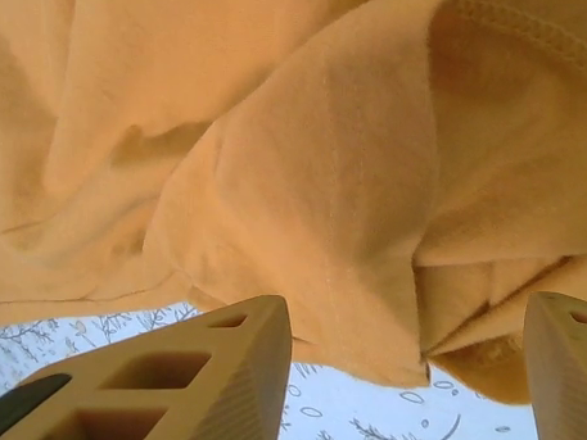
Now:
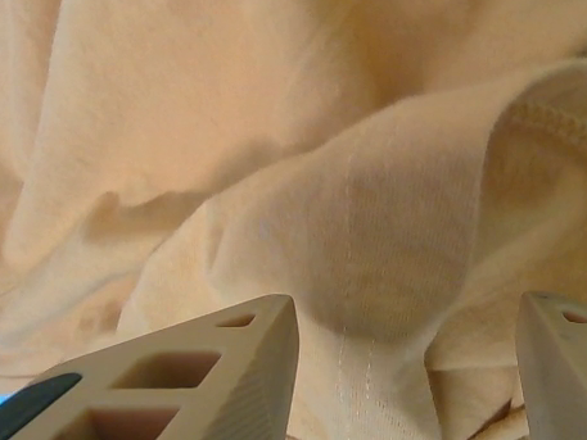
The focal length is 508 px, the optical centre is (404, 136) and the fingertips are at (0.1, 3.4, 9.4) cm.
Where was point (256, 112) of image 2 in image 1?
[260, 38]
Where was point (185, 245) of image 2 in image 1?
[197, 166]
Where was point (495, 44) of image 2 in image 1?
out of view
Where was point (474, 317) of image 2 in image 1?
[453, 219]
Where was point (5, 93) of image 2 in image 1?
[39, 32]
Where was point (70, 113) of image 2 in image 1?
[95, 47]
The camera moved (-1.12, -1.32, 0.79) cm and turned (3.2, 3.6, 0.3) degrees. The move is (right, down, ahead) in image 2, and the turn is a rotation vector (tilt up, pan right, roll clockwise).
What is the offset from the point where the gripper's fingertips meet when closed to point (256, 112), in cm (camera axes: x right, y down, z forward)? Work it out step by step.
Match in image 1: (260, 38)
Lens distortion: small
With the camera's turn undone = (260, 38) rotated by (-3.2, -3.6, -0.3) degrees = (226, 66)
Shift in y = 66 - 112 = -46 px
Pixels from centre = 66 - 136 = -70 px
Depth = (focal length * move down - pixels from centre * move ahead) / shift = (508 * (-1.32) - (-70) * 0.79) / (-46) = (-670.56 - (-55.3)) / (-46) = -615.26 / (-46) = 13.4 cm
Right of the camera = (x - centre x) * depth / focal length = (256 - 404) * 13.4 / 508 = -3.9 cm
Down from the camera = (y - centre y) * depth / focal length = (112 - 136) * 13.4 / 508 = -0.6 cm
Offset = (right, down, depth) - fingertips = (-3.9, -0.6, 13.4) - (0.1, 3.4, 9.4) = (-4.0, -4.0, 4.0) cm
Would closing now pinch that exact spot? no
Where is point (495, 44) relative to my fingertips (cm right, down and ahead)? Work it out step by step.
Match in image 1: out of view, so can't triangulate
Depth by eye: about 10.3 cm
Right of the camera = (x - centre x) * depth / focal length = (495 - 404) * 10.3 / 508 = 1.8 cm
Down from the camera = (y - centre y) * depth / focal length = (44 - 136) * 10.3 / 508 = -1.9 cm
Offset = (right, down, depth) - fingertips = (1.8, -1.9, 10.3) - (0.1, 3.4, 9.4) = (1.7, -5.3, 0.9) cm
Would closing now pinch that exact spot? no
